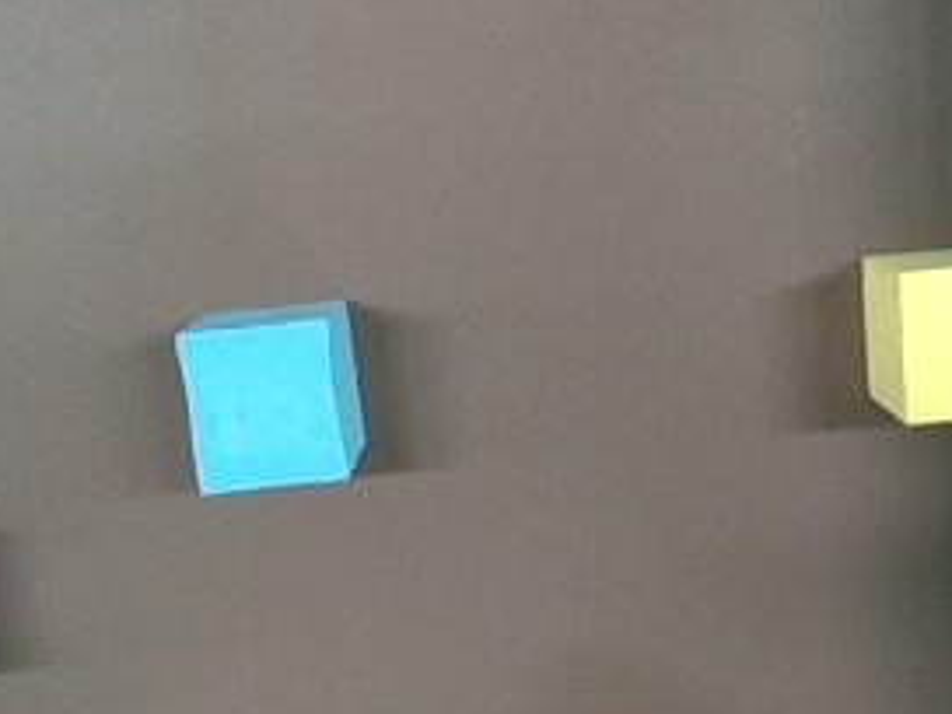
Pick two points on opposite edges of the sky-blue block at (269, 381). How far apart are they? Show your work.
Actual size ≈ 6.6 cm
Edges: (260, 311), (283, 484)
Size in pixels = √((283 - 260)² + (484 - 311)²) = 175 px
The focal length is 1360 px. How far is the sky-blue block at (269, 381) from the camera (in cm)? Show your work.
Depth = focal length · actual size / size in pixels = 1360 · 6.6 / 175 = 51.3 cm
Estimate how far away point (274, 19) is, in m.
0.549
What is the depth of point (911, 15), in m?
0.553
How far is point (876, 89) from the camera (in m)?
0.557
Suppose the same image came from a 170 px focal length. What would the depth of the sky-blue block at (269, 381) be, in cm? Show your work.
Depth = focal length · actual size / size in pixels = 170 · 6.6 / 175 = 6.4 cm
